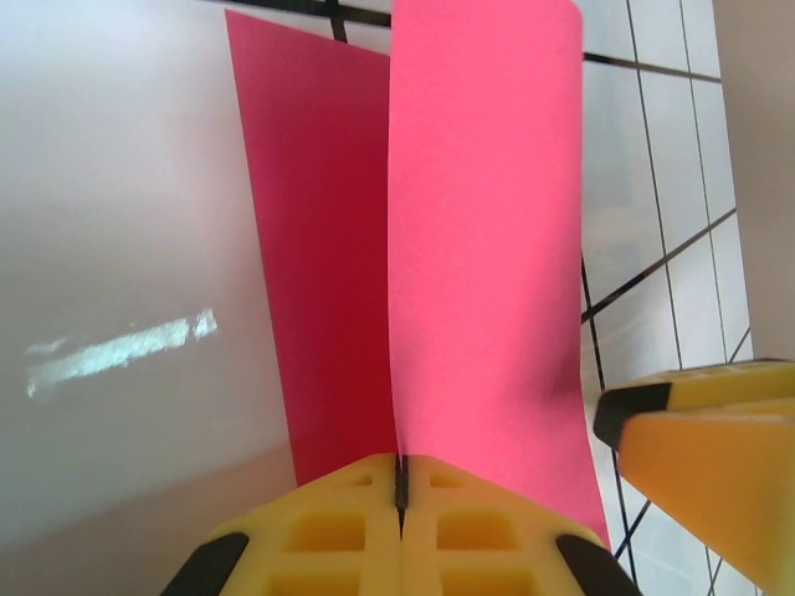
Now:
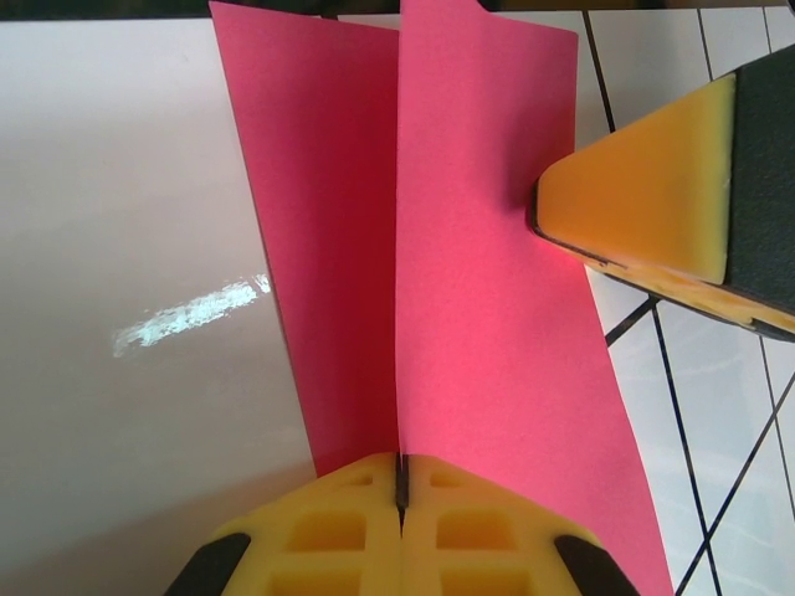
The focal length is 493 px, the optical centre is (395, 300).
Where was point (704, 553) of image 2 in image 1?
[625, 549]
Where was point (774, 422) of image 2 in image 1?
hidden
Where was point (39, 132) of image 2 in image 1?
[87, 71]
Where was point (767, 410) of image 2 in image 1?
hidden
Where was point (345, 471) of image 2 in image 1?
on the gripper
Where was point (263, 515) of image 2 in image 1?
on the gripper
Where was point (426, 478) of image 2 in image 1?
on the gripper
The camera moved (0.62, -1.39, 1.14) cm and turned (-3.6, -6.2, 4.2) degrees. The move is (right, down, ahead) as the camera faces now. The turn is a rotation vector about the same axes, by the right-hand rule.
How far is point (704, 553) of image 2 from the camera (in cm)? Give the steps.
Same point in image 1: (625, 549)
Lens distortion: small
Corrected for the turn = (625, 549) rotated by (3.6, 6.2, -4.2) degrees = (703, 505)
Shift in y = 505 − 553 = -48 px
Pixels from centre = 505 − 300 = 205 px
Depth = (focal length × move down − pixels from centre × move ahead) ÷ shift = (493 × (-1.39) − 205 × 1.14) ÷ (-48) = (-685.27 − 233.7) ÷ (-48) = -918.97 ÷ (-48) = 19.1 cm
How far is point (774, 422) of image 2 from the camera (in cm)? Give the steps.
Same point in image 1: hidden, so can't triangulate
Depth by eye ≈ 24.9 cm
